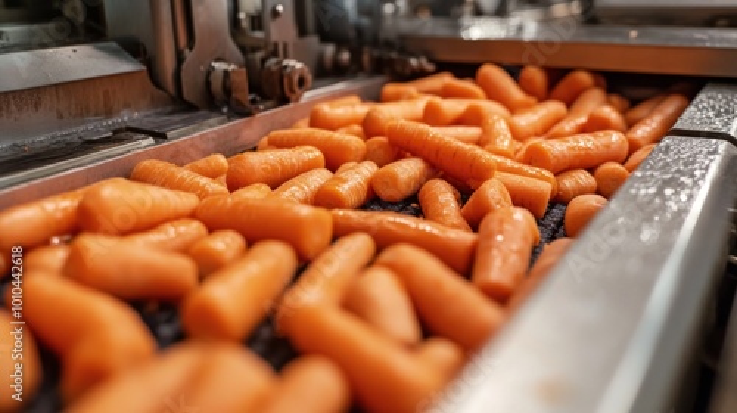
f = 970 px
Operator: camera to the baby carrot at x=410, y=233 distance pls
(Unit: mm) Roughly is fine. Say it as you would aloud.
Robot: Three hundred ninety millimetres.
